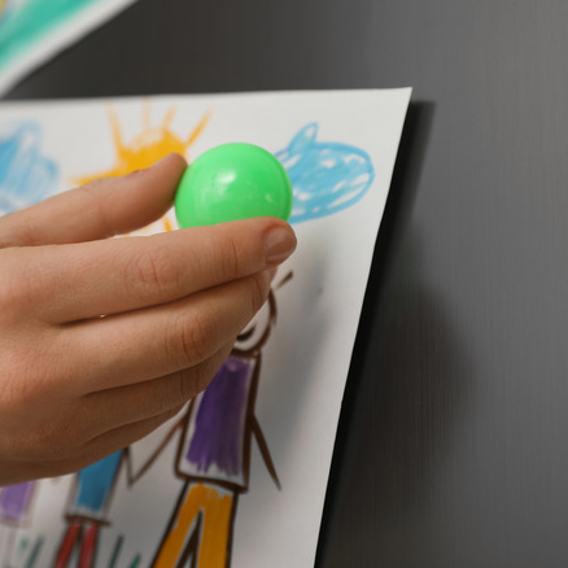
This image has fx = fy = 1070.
The depth of the spot at 542,301 is 34.3 cm.
The depth of the green magnet at 232,187 is 34.6 cm.
The depth of the spot at 160,51 is 46.9 cm.
The depth of the spot at 427,171 is 37.5 cm.
The depth of the spot at 363,5 is 40.9 cm.
A straight line from the green magnet at 232,187 to the spot at 542,301 would be 10.6 cm long.
